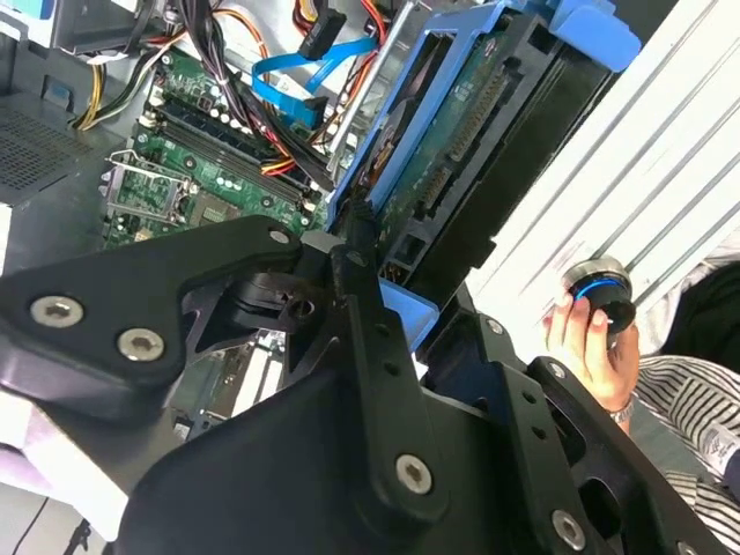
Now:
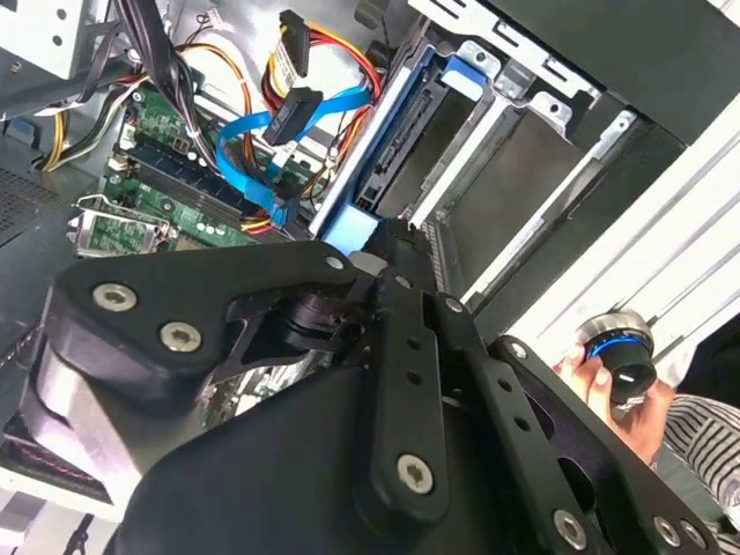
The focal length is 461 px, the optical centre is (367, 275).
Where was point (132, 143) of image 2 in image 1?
[161, 101]
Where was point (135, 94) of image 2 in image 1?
[164, 57]
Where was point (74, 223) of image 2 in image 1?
[106, 177]
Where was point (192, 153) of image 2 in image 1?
[214, 110]
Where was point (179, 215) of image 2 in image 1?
[200, 172]
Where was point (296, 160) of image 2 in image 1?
hidden
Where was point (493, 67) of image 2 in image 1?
out of view
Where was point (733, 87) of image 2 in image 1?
[668, 6]
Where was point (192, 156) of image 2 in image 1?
[214, 113]
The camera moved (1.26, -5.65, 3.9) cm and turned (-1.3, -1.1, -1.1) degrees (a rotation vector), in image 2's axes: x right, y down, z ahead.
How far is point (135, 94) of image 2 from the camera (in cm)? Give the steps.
Same point in image 1: (164, 57)
Lens distortion: small
Corrected for the turn = (164, 57) rotated by (1.3, 1.1, 1.1) degrees = (177, 42)
Shift in y = 42 - 94 = -52 px
Pixels from centre = 42 - 275 = -233 px
Depth = (focal length · move down - pixels from centre · move ahead) / shift = (461 · (-5.65) - (-233) · 3.9) / (-52) = (-2604.65 - (-908.7)) / (-52) = -1695.95 / (-52) = 32.6 cm
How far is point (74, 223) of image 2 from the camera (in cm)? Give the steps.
Same point in image 1: (106, 177)
Lens distortion: small
Corrected for the turn = (106, 177) rotated by (1.3, 1.1, 1.1) degrees = (118, 162)
Shift in y = 162 - 223 = -61 px
Pixels from centre = 162 - 275 = -113 px
Depth = (focal length · move down - pixels from centre · move ahead) / shift = (461 · (-5.65) - (-113) · 3.9) / (-61) = (-2604.65 - (-440.7)) / (-61) = -2163.95 / (-61) = 35.5 cm
